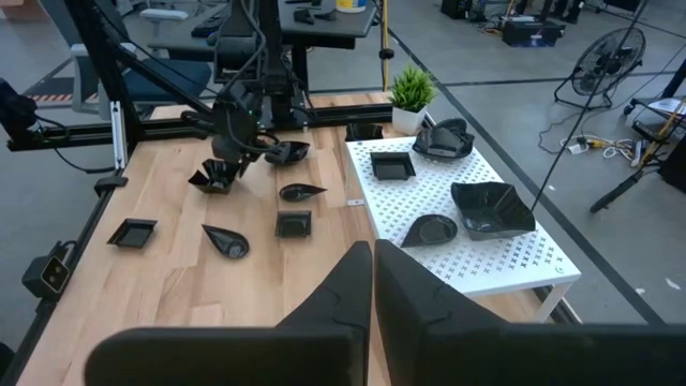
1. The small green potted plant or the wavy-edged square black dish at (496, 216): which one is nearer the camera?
the wavy-edged square black dish
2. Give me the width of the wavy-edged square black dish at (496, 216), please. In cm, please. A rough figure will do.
8 centimetres
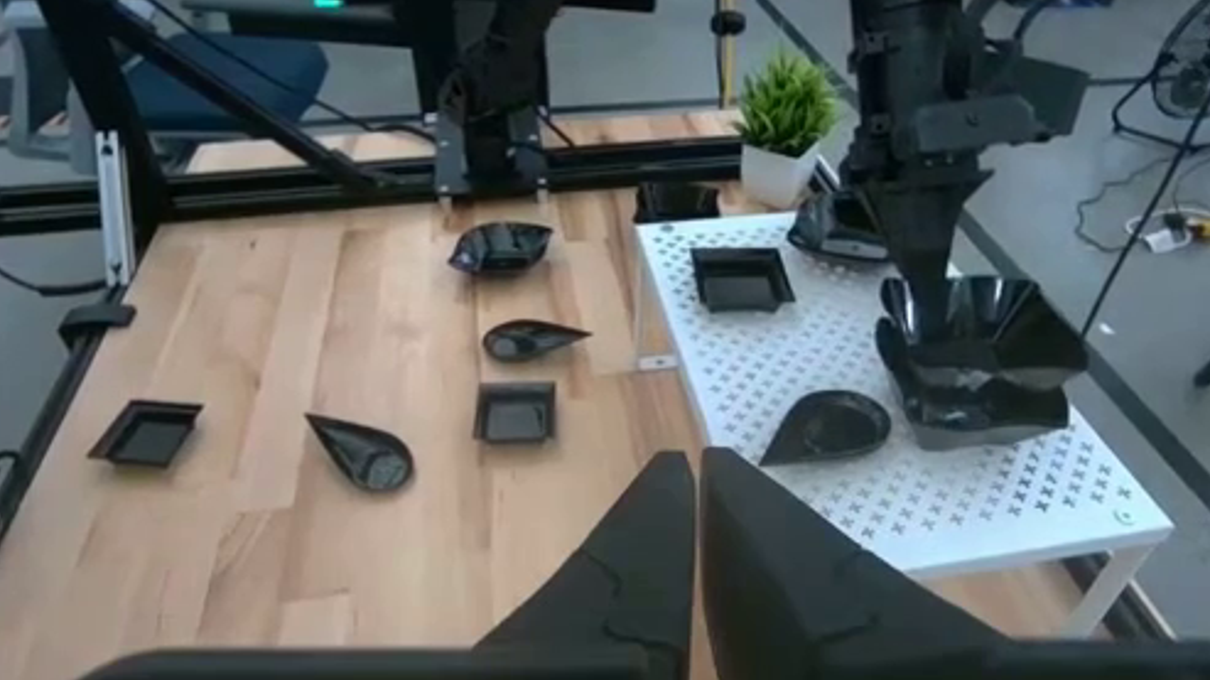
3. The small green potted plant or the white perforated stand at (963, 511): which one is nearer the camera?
the white perforated stand
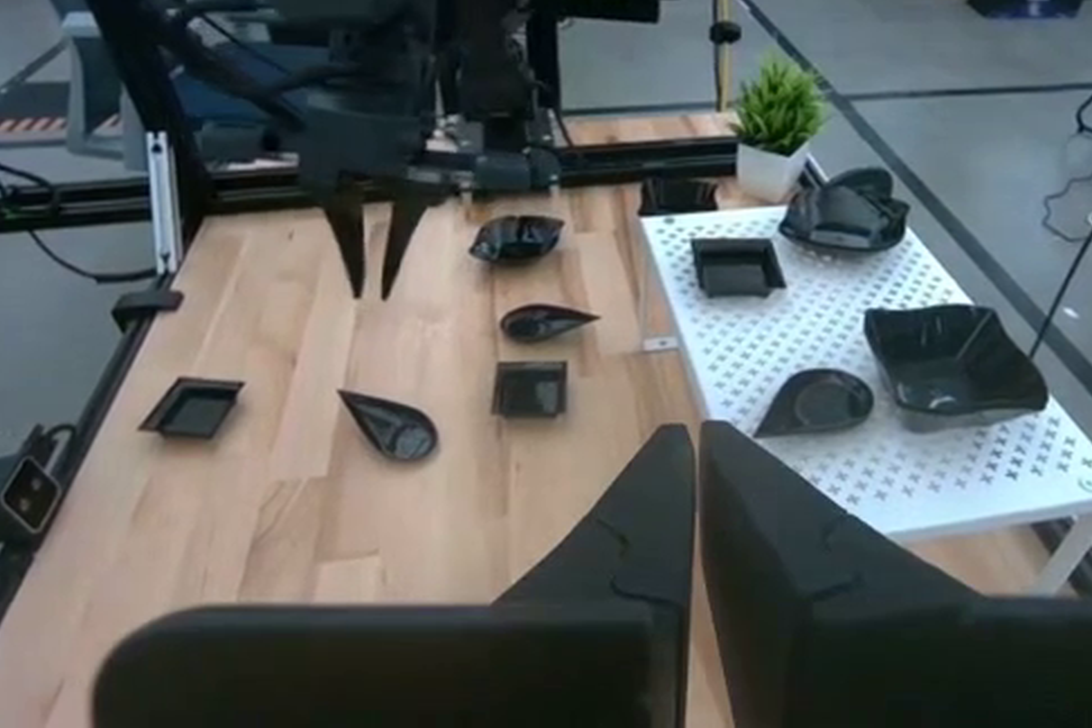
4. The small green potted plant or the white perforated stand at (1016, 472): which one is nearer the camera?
the white perforated stand
